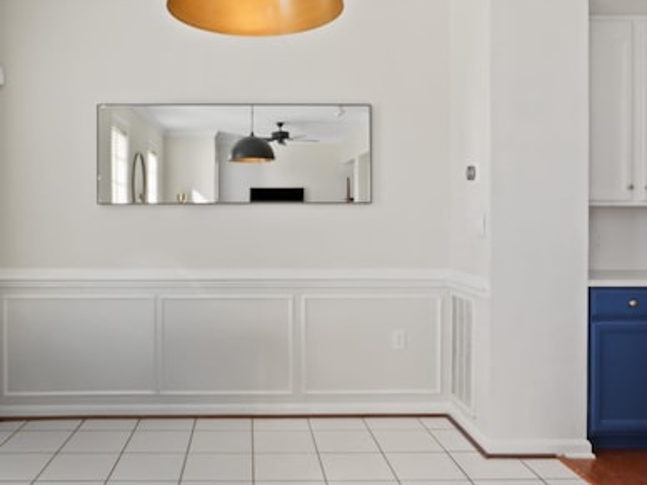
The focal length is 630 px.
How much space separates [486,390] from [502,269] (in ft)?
2.15

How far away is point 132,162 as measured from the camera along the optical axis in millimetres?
3840

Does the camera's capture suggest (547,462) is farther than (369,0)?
No

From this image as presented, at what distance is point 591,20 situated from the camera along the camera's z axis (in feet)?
12.1

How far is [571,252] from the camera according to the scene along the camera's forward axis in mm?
3449

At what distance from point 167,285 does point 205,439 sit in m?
0.96

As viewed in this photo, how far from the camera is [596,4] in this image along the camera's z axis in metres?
3.55

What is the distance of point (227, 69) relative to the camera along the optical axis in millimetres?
3912

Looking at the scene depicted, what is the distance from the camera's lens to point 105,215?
3.84 meters

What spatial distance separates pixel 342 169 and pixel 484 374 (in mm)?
1464

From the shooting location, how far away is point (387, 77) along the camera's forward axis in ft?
13.2

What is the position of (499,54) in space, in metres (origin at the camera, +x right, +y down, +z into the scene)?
(0.90, -0.97, 3.37)

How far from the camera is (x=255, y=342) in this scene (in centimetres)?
398

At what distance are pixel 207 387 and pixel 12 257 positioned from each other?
1470 mm

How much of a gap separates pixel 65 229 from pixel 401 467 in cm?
240

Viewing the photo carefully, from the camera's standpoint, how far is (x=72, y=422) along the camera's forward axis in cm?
375

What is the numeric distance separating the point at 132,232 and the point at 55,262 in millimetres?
514

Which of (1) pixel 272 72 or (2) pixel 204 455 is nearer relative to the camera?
(2) pixel 204 455

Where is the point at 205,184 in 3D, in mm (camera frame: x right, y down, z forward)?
(-740, -366, 3900)

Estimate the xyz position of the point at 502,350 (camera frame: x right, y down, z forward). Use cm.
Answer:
(92, 56, 342)
